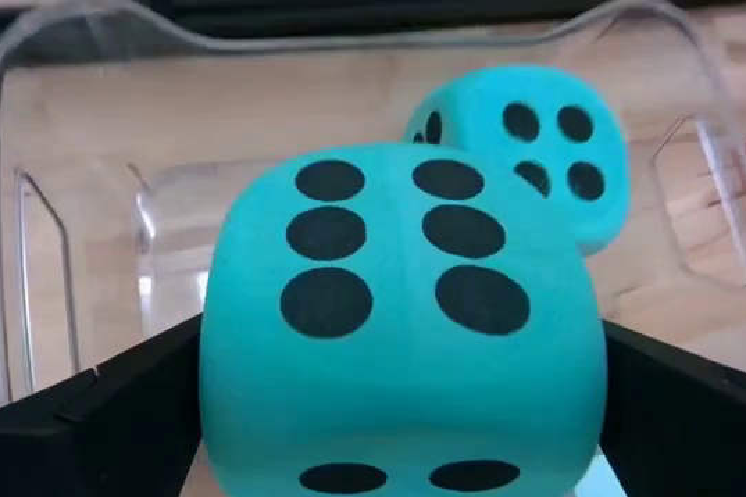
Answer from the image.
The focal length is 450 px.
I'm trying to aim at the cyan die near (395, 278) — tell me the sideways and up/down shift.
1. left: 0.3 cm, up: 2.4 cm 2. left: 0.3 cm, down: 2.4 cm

1

